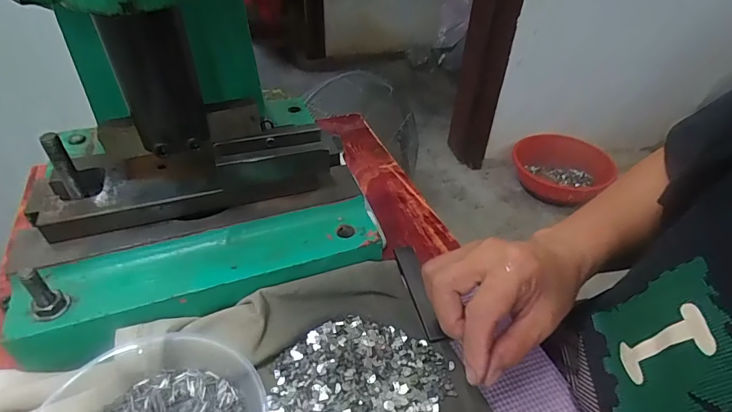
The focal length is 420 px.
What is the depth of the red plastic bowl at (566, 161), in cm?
169.7
